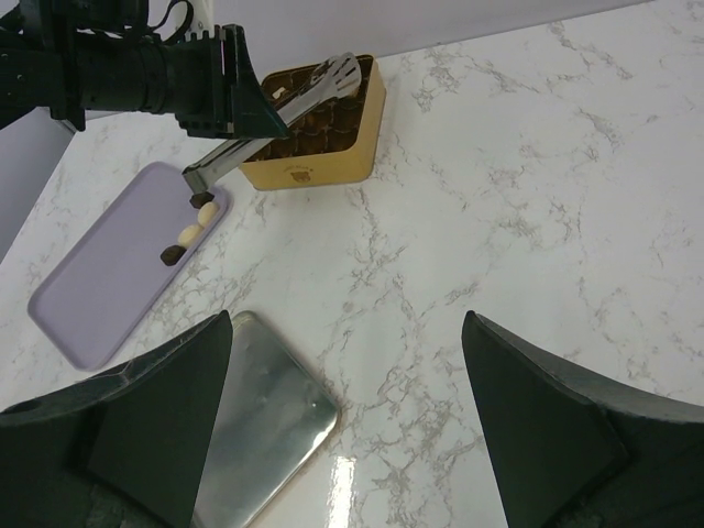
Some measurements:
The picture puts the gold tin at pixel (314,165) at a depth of 54.3 cm.
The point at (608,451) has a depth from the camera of 6.5 cm.
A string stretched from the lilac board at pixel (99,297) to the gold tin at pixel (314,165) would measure 36.9 cm.
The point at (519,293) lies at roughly 42.1 cm from the camera.
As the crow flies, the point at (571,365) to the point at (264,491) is 39.1 cm.
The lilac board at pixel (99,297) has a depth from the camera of 61.7 cm.
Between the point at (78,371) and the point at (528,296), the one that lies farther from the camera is the point at (78,371).
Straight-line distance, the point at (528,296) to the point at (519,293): 0.9 cm.
